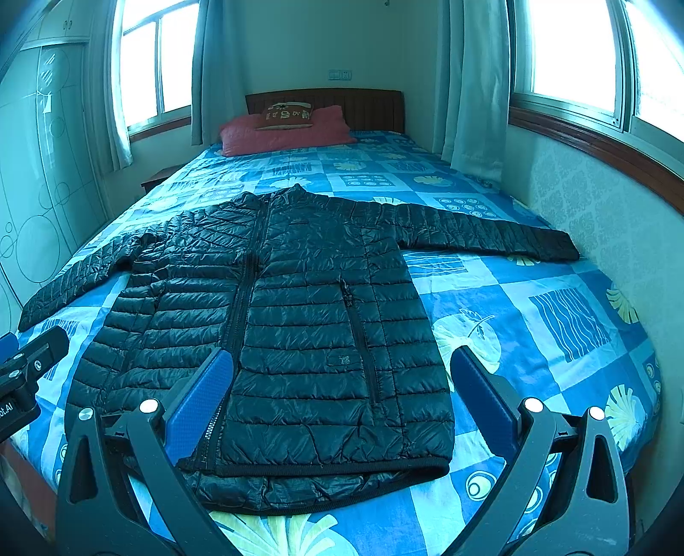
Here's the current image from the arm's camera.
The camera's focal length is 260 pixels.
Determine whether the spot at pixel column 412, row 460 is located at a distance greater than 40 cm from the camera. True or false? false
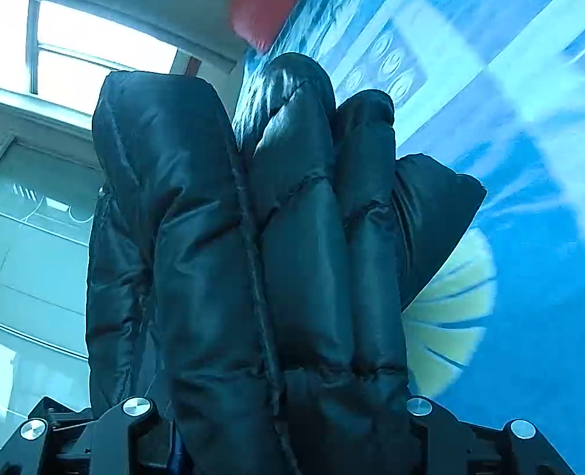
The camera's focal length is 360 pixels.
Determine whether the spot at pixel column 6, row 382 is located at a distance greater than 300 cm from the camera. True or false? false
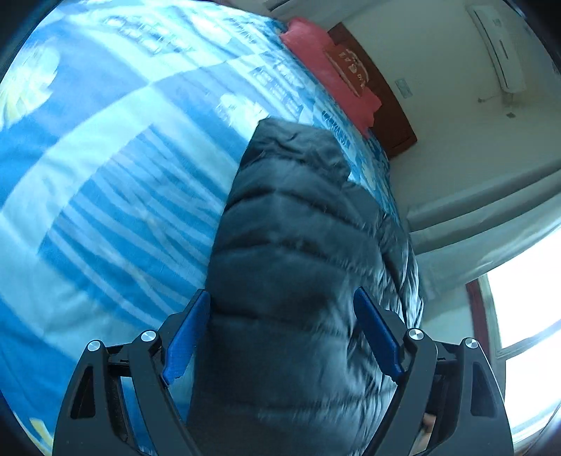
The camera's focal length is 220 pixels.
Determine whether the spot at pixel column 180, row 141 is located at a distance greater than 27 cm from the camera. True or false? false
